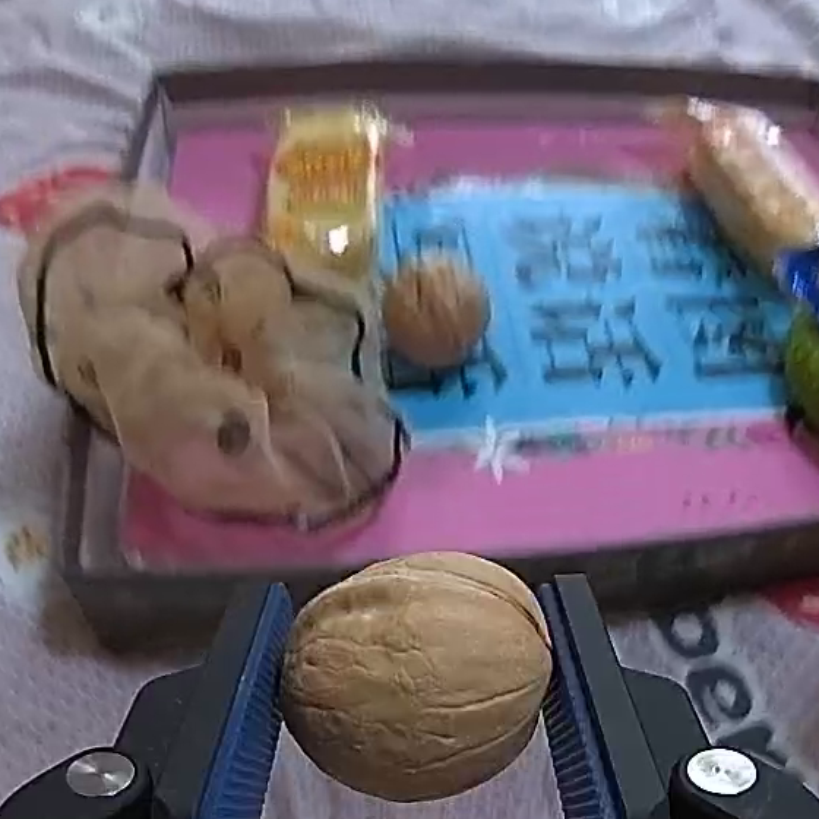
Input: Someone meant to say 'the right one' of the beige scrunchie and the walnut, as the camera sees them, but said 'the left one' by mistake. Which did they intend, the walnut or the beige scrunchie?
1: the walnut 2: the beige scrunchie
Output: 1
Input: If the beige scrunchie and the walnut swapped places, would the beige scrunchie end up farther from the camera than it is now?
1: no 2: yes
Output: 1
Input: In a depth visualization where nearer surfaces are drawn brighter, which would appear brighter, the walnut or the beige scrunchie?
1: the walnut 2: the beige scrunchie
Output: 1
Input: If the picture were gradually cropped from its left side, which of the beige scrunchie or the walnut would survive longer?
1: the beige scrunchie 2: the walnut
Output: 2
